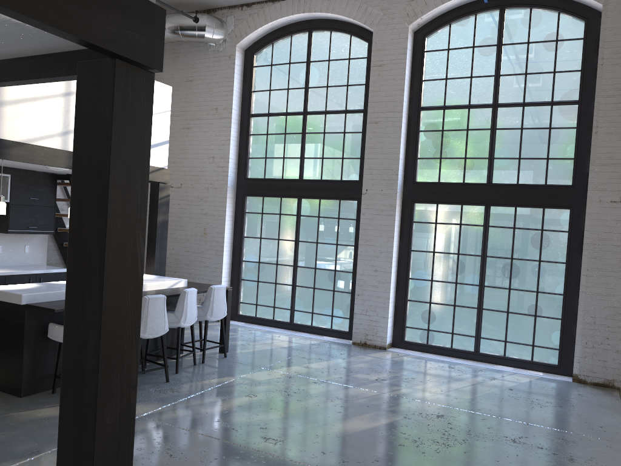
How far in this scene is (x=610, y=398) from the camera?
20.2ft

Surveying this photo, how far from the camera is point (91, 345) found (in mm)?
1571

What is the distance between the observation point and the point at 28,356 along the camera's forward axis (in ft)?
16.4

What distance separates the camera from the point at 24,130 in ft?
17.7

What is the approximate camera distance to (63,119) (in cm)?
580

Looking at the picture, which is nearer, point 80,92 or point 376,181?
point 80,92

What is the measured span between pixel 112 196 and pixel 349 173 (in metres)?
7.16

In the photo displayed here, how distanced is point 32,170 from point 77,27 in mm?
7128

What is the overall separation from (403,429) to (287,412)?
3.52 ft

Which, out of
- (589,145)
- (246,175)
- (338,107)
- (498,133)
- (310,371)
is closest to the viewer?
(310,371)

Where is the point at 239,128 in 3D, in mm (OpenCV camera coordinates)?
(-1238, -1968, 9420)

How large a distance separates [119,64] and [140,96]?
0.11m

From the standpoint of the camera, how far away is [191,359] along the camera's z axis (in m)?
6.68

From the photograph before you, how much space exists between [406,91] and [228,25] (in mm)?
3441

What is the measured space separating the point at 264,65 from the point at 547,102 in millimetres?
4620

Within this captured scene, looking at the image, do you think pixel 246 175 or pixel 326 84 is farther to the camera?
pixel 246 175

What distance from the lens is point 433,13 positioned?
7.73 metres

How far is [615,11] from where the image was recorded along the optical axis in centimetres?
662

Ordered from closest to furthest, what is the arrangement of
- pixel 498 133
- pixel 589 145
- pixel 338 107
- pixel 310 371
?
1. pixel 310 371
2. pixel 589 145
3. pixel 498 133
4. pixel 338 107

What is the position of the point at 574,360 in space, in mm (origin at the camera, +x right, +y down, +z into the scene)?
(3342, 1510, 6805)

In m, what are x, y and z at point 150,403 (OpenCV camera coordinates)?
(-1.49, 1.51, 5.03)

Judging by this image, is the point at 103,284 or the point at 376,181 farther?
the point at 376,181

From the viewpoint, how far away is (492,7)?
7520 millimetres
